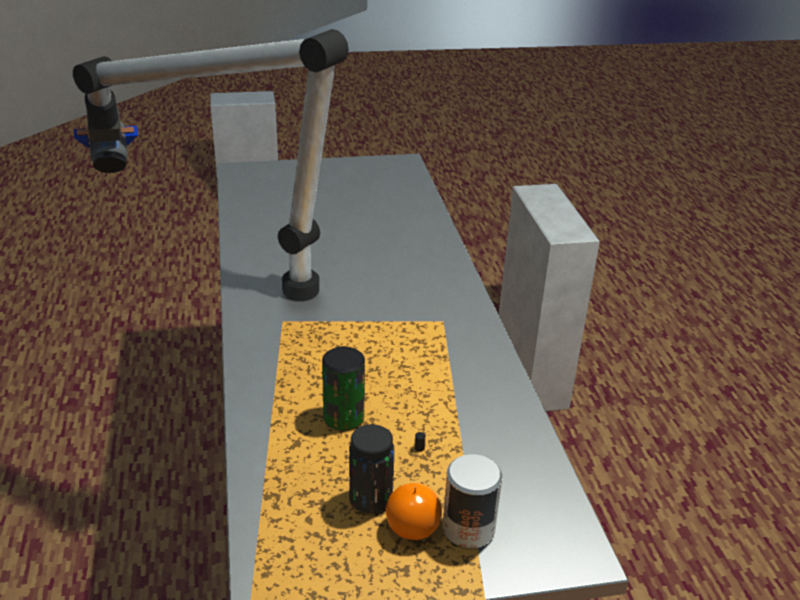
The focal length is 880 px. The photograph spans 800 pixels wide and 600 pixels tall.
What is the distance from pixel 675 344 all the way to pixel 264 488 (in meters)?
2.079

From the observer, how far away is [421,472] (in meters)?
1.311

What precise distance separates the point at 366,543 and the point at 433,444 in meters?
0.222

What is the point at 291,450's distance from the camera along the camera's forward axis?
134.1cm

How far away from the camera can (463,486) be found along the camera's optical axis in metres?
1.138

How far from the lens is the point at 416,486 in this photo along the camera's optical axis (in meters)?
1.192

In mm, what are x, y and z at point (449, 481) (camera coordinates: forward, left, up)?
(1151, -65, -238)

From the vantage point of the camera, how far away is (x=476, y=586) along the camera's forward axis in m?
1.141

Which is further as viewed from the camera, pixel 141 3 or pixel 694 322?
pixel 141 3

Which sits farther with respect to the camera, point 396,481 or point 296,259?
point 296,259

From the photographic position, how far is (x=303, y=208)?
5.192 feet

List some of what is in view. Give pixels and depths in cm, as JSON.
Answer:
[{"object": "jar", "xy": [371, 468], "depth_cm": 118.5}]

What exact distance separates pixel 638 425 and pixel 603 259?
98.6cm

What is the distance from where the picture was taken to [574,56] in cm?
559.8

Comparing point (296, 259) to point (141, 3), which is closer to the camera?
point (296, 259)

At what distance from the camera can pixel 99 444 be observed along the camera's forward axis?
98.84 inches

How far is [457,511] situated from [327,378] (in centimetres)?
30.0

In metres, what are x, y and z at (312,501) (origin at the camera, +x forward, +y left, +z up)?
(1.256, 0.125, -0.288)
